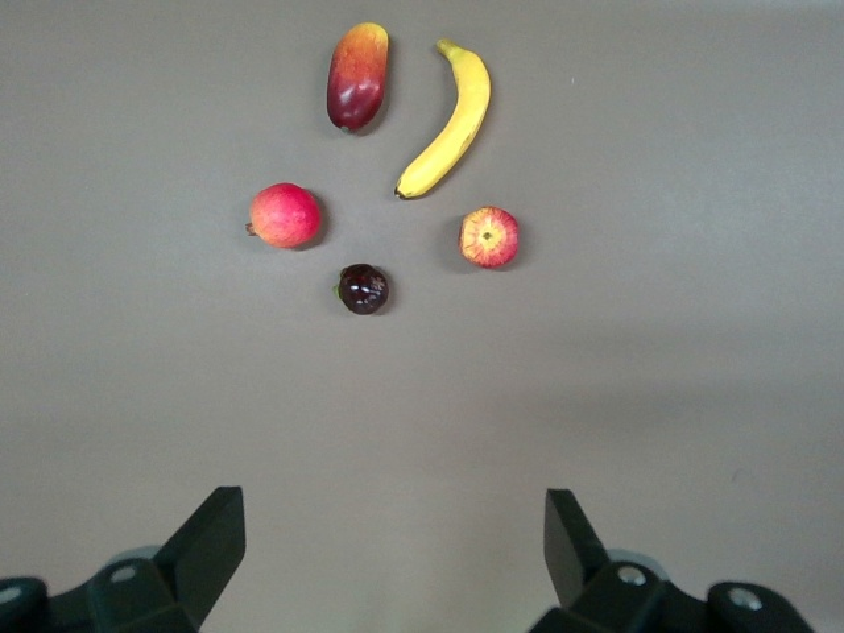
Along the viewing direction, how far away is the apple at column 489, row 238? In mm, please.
~567 millimetres
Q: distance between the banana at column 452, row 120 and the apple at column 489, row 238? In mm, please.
~145 millimetres
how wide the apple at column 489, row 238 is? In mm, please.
~66 millimetres
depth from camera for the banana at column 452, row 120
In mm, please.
~587 millimetres
